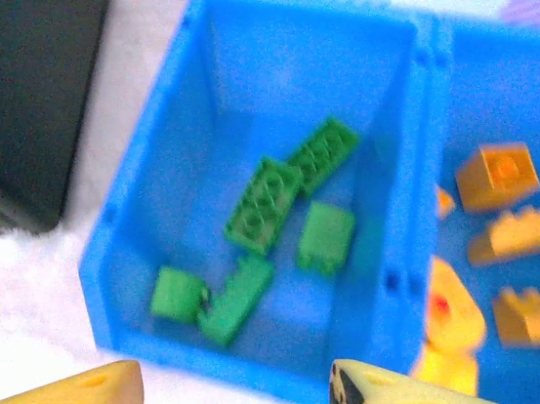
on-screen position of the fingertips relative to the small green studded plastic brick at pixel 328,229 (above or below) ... below
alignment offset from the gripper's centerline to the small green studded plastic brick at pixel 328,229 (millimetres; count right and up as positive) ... 66, -42
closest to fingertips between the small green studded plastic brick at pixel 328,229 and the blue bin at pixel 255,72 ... small green studded plastic brick
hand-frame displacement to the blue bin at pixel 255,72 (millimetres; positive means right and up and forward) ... 18, 54, 264
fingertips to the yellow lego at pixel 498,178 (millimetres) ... 263
